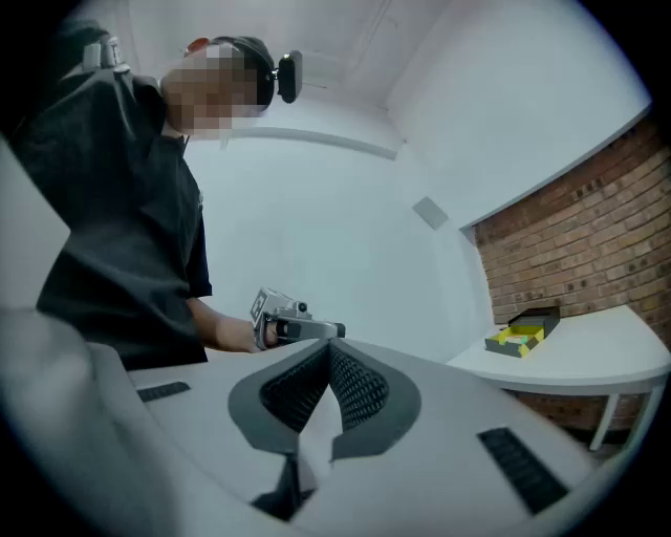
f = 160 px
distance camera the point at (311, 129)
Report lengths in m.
Approximately 1.020 m.
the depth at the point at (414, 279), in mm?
Somewhere near 896 mm.
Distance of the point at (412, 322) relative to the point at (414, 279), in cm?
I'd say 25.6 cm.
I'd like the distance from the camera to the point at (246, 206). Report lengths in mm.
Roughly 747 mm.
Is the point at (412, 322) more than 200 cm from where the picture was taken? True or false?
false
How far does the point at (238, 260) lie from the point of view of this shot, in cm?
Its depth is about 66.6 cm.
